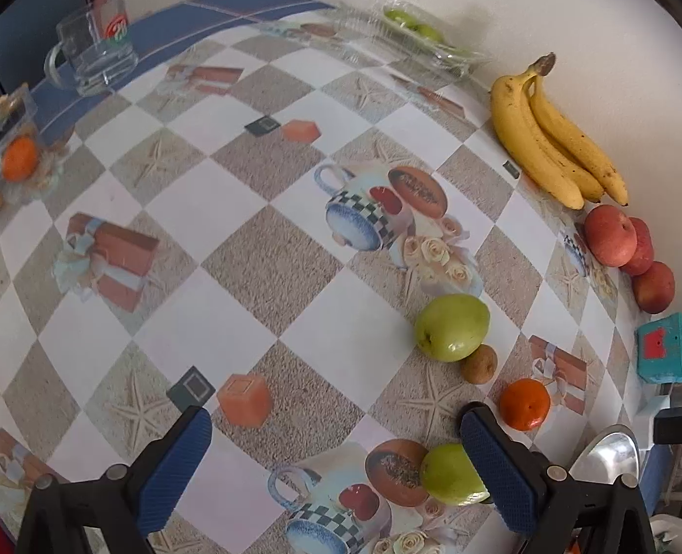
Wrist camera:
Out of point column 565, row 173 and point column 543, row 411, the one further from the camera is point column 565, row 173.
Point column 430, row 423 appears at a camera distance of 6.6 inches.
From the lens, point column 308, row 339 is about 6.7 inches away.
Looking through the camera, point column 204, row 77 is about 9.2 inches away.
